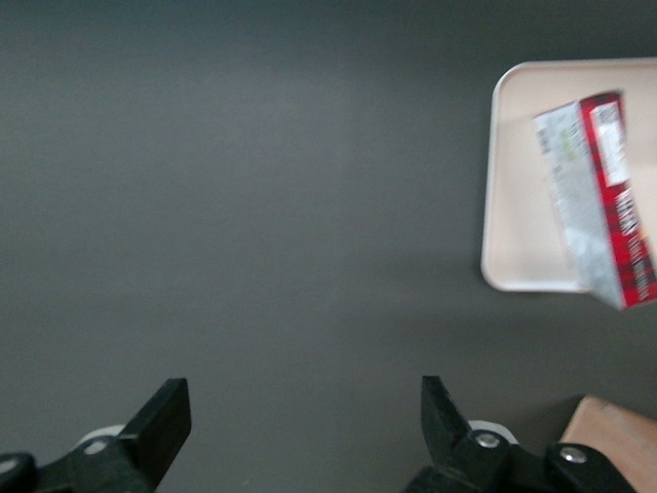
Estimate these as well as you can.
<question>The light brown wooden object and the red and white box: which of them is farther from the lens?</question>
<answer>the light brown wooden object</answer>
